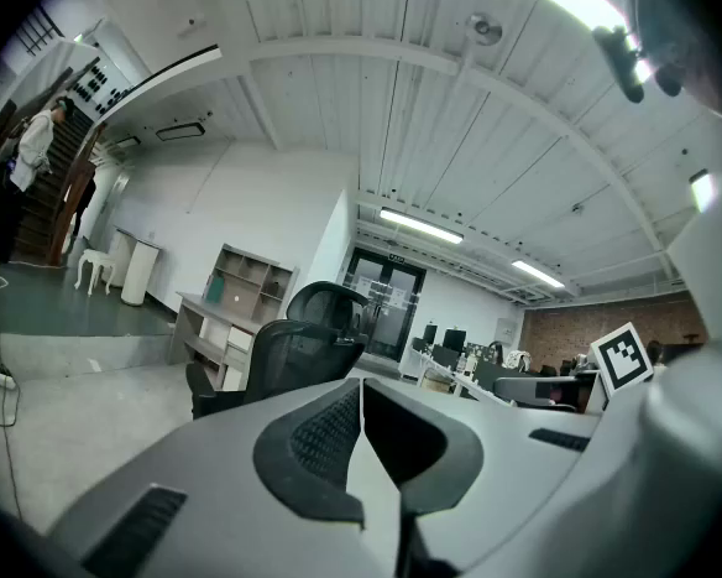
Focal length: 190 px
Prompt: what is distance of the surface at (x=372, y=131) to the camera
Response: approx. 168 cm

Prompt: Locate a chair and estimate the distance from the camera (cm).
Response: (x=294, y=348), 53 cm

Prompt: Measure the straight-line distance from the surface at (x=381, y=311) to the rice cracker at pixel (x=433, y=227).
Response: I don't see any rice cracker in this image.

